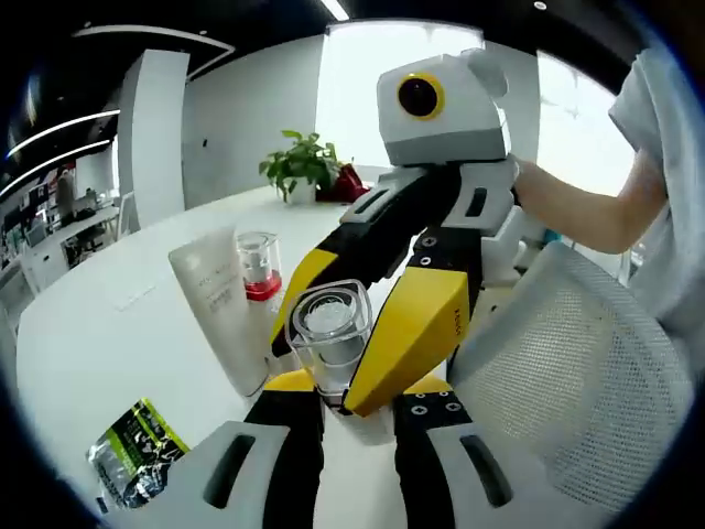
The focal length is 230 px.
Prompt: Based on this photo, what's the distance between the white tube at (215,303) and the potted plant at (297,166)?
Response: 87.8 cm.

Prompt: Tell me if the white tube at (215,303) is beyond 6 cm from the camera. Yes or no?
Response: Yes.

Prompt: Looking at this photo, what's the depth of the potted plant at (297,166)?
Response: 88.8 cm.

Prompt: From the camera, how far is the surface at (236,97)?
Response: 211.1 cm.

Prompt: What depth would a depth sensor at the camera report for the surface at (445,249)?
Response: 7.6 cm.

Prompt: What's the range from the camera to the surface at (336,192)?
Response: 106.1 cm.

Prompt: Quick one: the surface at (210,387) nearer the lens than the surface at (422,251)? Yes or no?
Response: No.

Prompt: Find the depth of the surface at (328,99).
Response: 201.4 cm.

